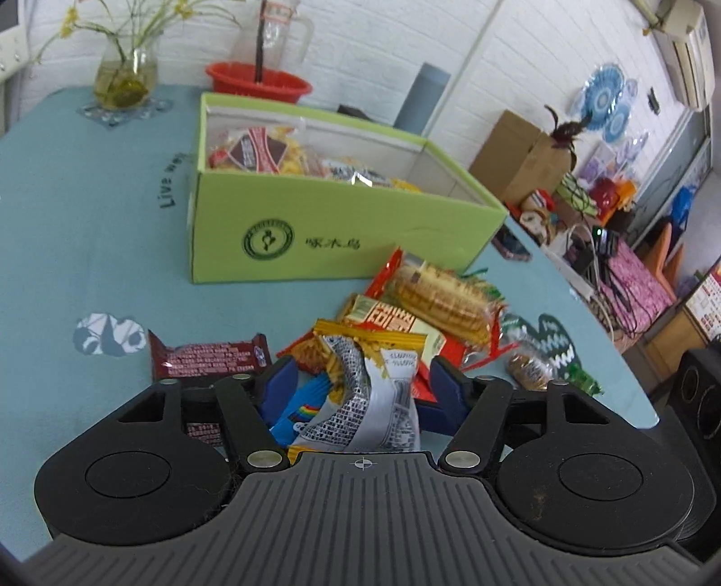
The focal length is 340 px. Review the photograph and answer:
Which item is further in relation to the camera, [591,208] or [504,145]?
[591,208]

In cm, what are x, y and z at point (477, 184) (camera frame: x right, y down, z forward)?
(11.9, -10.6, 34.0)

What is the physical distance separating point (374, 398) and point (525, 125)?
2.996 ft

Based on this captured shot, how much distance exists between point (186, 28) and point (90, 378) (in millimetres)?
597

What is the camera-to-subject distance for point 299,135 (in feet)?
1.07

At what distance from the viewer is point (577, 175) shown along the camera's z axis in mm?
1217

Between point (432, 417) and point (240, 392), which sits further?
point (432, 417)

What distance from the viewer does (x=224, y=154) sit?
0.24 metres

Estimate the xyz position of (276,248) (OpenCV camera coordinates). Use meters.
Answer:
(-0.064, -0.024, 0.228)

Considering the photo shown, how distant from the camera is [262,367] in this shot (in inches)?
6.98

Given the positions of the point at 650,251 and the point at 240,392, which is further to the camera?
the point at 650,251

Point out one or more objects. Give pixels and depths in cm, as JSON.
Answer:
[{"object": "yellow-edged snack packet", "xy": [373, 387], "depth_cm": 14.9}, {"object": "teal counter", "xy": [90, 252], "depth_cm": 19.1}, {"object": "green box", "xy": [333, 230], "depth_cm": 23.8}]

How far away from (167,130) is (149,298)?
0.29 m

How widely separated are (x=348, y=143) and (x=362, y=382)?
0.969 feet

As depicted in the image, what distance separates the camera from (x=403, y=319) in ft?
0.74

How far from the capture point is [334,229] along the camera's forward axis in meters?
0.24

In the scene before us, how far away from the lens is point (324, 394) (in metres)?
0.18

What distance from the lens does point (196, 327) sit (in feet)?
0.64
